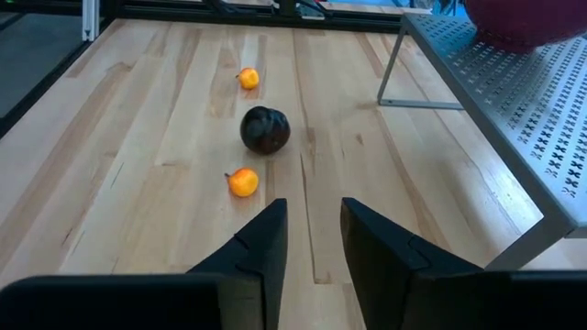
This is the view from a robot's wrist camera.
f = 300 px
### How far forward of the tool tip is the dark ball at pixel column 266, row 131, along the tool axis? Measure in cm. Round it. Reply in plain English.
Around 24 centimeters forward.

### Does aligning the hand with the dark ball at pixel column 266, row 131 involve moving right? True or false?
False.

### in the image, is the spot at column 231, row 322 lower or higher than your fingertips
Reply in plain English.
In the image, the spot at column 231, row 322 appears lower than the fingertips.

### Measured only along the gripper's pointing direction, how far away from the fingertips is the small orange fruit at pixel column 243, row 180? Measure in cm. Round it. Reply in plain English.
Roughly 19 centimeters.

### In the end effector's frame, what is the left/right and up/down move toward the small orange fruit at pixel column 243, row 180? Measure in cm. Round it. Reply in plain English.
It's 6 centimeters left and 7 centimeters down in the gripper's frame.

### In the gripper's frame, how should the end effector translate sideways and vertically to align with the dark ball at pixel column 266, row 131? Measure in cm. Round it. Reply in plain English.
To center the dark ball at pixel column 266, row 131 on the tool axis, the gripper moves 4 centimeters left and 3 centimeters down.

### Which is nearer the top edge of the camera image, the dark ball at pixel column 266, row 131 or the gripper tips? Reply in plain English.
The dark ball at pixel column 266, row 131 is nearer the top of the camera image than the gripper tips.

